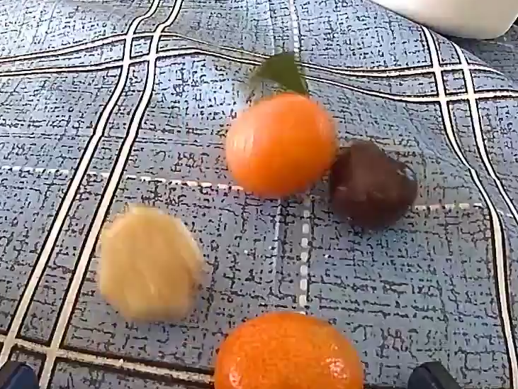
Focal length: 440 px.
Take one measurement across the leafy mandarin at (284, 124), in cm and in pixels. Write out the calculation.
Real size ≈ 3.6 cm
Edges: (225, 161), (319, 104)
Size in the image = √((319 - 225)² + (161 - 104)²) = 110 px
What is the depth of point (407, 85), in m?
0.191
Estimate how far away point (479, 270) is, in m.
0.132
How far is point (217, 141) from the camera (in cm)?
16.7
